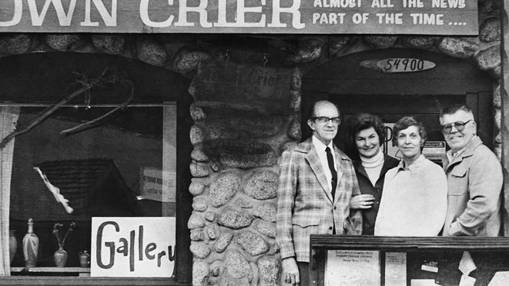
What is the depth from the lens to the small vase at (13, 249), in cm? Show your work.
Opposite edges: (11, 229), (11, 265)
Physical span across the view ≈ 31.3 cm
Apparent span = 265 − 229 = 36 px
Focal length ≈ 710 px
Distance from the camera = focal length × physical span / apparent span = 710 × 31.3 / 36 = 617.3 cm
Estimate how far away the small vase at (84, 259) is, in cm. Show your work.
Opposite edges: (84, 250), (84, 268)
Physical span across the view ≈ 15.5 cm
Apparent span = 268 − 250 = 18 px
Distance from the camera = focal length × physical span / apparent span = 710 × 15.5 / 18 = 611.4 cm
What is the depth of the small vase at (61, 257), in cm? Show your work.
Opposite edges: (60, 247), (60, 267)
Physical span across the view ≈ 17.8 cm
Apparent span = 267 − 247 = 20 px
Distance from the camera = focal length × physical span / apparent span = 710 × 17.8 / 20 = 631.9 cm
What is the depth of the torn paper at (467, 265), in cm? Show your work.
Opposite edges: (467, 251), (467, 275)
Physical span across the view ≈ 14.4 cm
Apparent span = 275 − 251 = 24 px
Distance from the camera = focal length × physical span / apparent span = 710 × 14.4 / 24 = 426.0 cm
